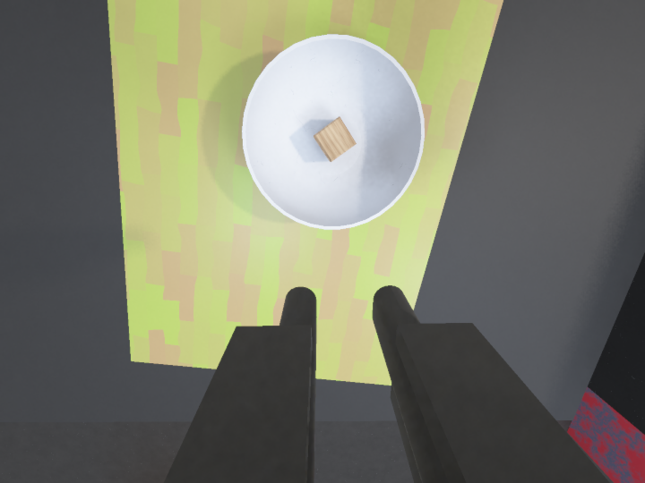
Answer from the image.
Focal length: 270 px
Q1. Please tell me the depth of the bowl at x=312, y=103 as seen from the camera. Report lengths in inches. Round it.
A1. Around 11 inches

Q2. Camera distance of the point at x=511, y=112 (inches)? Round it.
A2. Around 11 inches

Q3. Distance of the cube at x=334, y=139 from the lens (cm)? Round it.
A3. Around 26 centimetres

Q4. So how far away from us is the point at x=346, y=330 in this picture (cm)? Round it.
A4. Around 36 centimetres

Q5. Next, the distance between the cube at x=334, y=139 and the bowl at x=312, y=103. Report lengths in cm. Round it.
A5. Around 5 centimetres

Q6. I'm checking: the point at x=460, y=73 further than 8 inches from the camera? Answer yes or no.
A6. Yes

